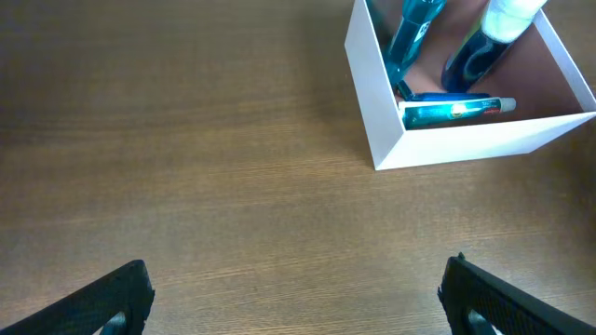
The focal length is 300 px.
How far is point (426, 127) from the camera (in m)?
0.374
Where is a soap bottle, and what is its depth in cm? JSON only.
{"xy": [506, 20], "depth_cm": 30.0}
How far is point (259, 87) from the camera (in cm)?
38.6
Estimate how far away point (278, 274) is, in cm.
30.3
